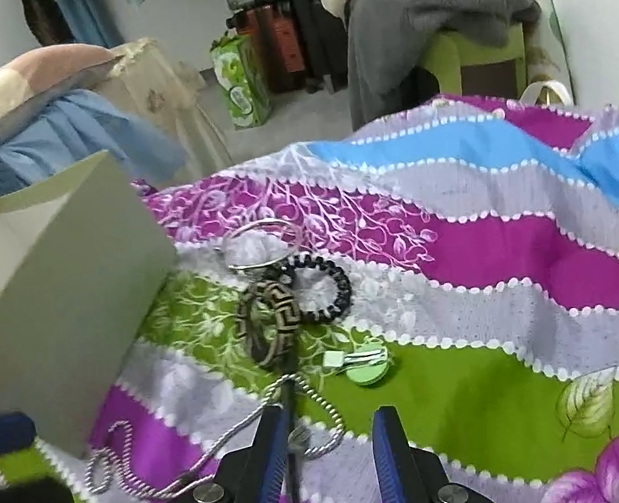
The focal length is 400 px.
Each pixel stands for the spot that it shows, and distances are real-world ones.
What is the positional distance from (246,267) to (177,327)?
6.2 centimetres

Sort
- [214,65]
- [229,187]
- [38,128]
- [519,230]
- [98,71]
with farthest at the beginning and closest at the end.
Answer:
1. [214,65]
2. [98,71]
3. [38,128]
4. [229,187]
5. [519,230]

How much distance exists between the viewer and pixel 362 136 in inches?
15.69

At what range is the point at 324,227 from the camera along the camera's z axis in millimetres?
306

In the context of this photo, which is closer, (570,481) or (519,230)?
(570,481)

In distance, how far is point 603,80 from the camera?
1.615 feet

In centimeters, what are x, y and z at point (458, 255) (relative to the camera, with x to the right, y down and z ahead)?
(9.9, 0.1, 25.4)

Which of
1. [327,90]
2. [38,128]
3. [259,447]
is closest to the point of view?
[259,447]

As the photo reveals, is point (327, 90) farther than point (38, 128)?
Yes

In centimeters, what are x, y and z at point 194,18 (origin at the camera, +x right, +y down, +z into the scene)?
(-68.3, -141.1, 202.9)

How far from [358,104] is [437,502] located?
0.90 meters

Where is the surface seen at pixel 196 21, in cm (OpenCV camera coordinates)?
(-67.2, -139.5, 203.9)

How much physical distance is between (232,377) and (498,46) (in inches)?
25.71

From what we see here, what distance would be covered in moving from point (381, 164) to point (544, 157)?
0.14 m

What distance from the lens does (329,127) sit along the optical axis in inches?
54.28

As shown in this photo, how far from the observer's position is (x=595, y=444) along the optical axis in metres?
0.14

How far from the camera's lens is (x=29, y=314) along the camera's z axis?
0.600 feet

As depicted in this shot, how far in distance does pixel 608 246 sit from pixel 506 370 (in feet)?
0.47

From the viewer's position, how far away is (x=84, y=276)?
0.735 feet

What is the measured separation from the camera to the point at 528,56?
64.3 cm

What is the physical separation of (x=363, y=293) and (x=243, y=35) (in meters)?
1.47

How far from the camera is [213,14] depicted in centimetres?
199.8

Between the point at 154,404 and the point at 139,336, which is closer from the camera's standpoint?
the point at 154,404
